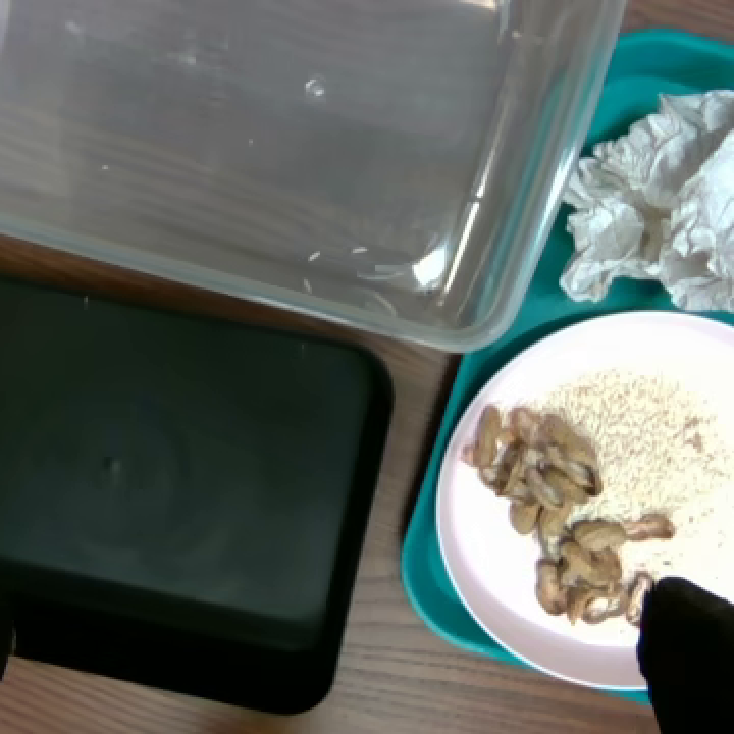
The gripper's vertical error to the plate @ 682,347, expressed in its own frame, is 5.2 centimeters down.
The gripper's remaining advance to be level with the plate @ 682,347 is 20.7 centimeters.
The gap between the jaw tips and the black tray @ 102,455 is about 27.7 centimeters.
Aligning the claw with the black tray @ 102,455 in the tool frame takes 11.8 centimeters left and 12.1 centimeters down.
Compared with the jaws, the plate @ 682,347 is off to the right.
